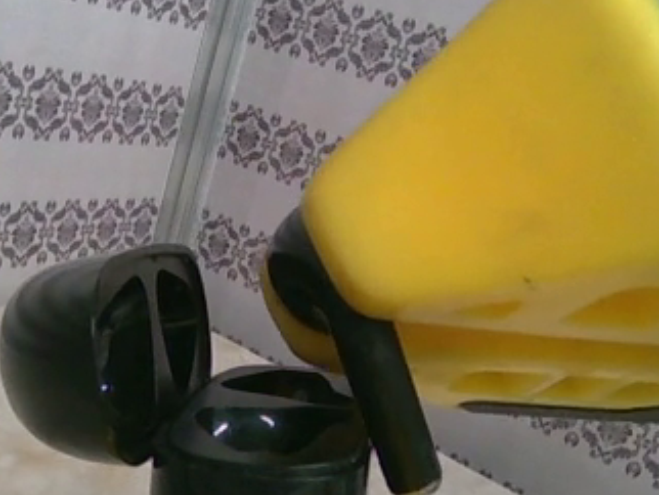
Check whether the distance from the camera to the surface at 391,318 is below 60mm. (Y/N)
N
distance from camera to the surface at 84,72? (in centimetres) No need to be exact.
79cm
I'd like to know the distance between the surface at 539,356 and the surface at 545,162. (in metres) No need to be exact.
0.03m
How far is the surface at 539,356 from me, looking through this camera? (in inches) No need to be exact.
4in
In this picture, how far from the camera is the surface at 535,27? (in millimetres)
76mm
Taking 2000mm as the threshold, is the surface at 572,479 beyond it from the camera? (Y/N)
N
